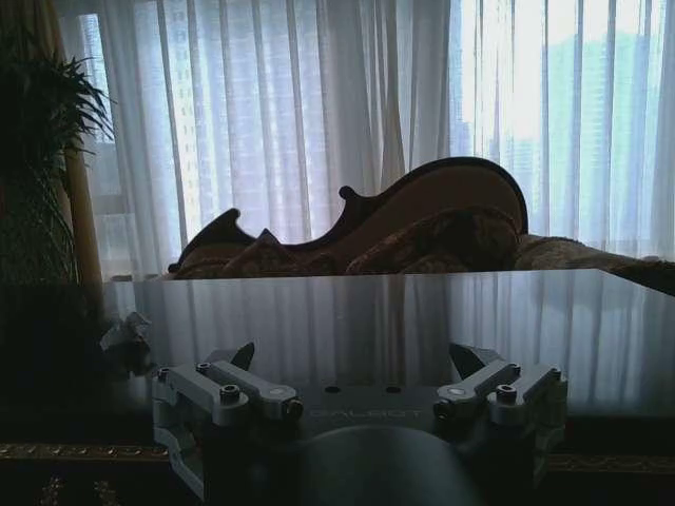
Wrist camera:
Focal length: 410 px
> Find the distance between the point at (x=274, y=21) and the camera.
I'd say 2.34 meters.
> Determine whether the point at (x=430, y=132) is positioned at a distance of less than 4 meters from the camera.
Yes.
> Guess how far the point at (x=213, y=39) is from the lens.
Looks like 2.39 meters.
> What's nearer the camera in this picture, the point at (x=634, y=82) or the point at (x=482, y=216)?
The nearer one is the point at (x=482, y=216).
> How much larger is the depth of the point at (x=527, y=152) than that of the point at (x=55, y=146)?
Roughly 0.42 meters farther from the camera.
